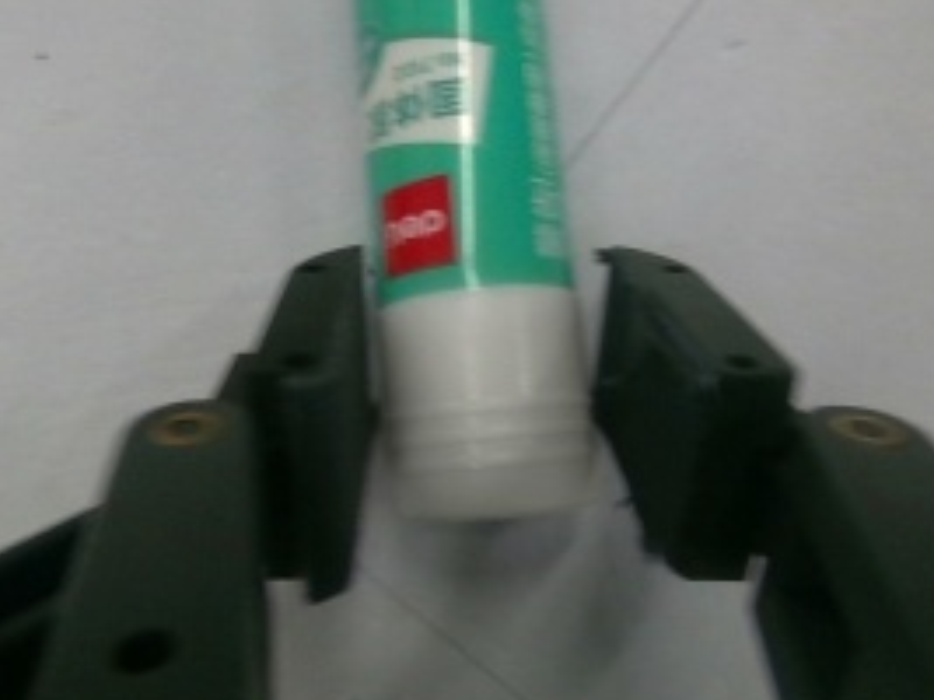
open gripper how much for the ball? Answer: I can't see the ball here.
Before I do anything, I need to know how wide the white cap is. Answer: Measured across, the white cap comes to 23 millimetres.
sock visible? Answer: no
